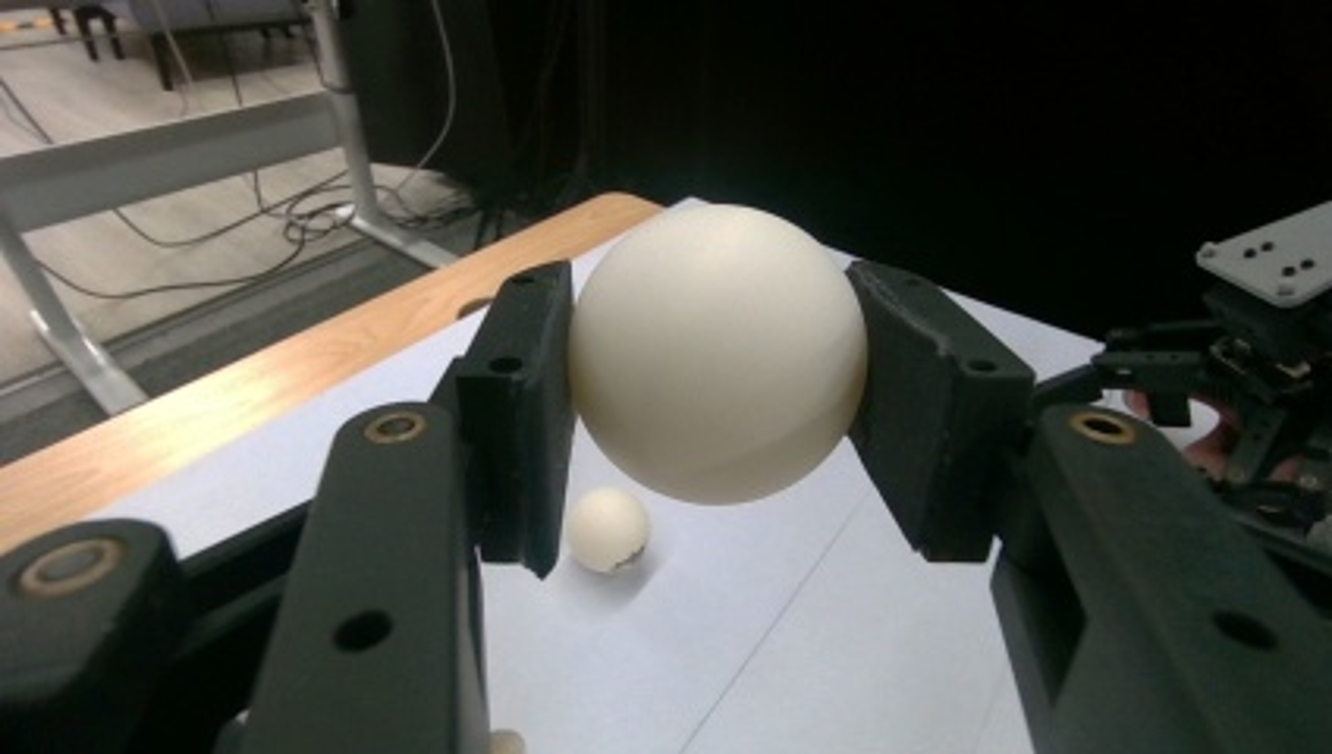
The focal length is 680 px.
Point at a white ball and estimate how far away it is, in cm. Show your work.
Location: (607, 523)
Opposite edges: (607, 488), (607, 570)
Apparent span = 570 - 488 = 82 px
Real span ≈ 3.7 cm
Distance from the camera = focal length · real span / apparent span = 680 · 3.7 / 82 = 30.7 cm
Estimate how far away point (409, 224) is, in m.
2.063
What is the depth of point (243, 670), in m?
0.064
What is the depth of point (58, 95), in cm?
276.3
